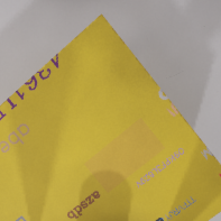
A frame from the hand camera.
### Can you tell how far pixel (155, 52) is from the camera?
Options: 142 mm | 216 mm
216 mm

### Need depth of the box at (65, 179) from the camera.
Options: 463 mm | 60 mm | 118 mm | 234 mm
118 mm

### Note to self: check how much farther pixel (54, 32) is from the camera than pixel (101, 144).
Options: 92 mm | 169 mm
92 mm

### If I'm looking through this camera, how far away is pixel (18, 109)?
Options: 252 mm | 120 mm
120 mm

